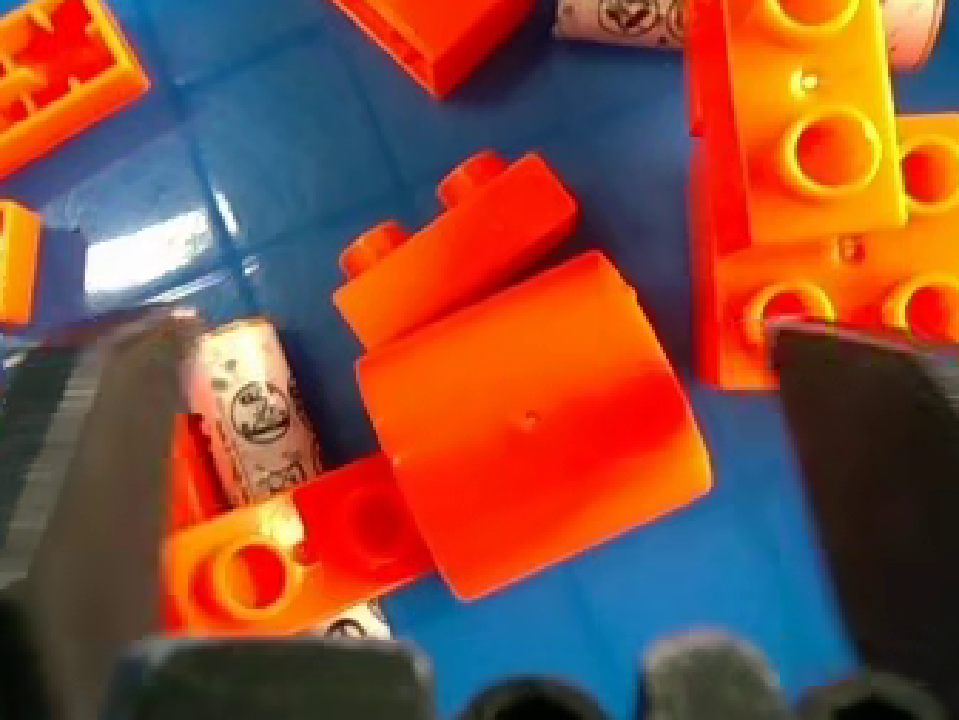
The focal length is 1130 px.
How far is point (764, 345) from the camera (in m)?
0.120
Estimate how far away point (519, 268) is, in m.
0.135
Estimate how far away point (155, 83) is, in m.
0.152
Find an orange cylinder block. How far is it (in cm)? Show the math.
Pixel: (533, 419)
Endpoints: (401, 485), (668, 363)
Size in pixels = √((668 − 401)² + (485 − 363)²) = 294 px
True size ≈ 2.9 cm
Depth = focal length × true size ÷ size in pixels = 1130 × 2.9 ÷ 294 = 11.1 cm
